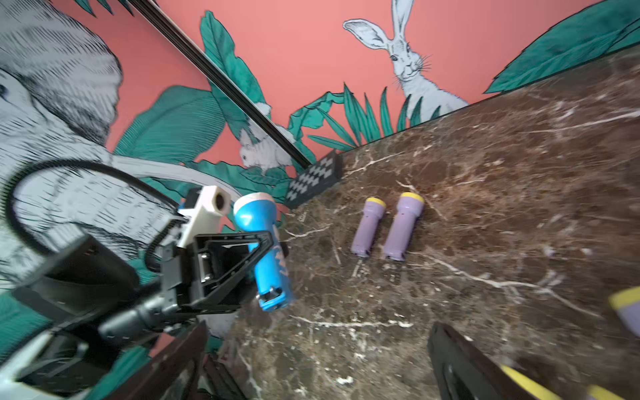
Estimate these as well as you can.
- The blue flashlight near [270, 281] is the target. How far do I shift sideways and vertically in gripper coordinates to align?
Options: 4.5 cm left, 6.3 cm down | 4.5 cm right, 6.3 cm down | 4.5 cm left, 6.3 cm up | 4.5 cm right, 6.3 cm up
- 4.5 cm left, 6.3 cm down
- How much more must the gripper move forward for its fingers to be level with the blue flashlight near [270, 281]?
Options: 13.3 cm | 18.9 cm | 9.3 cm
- 9.3 cm
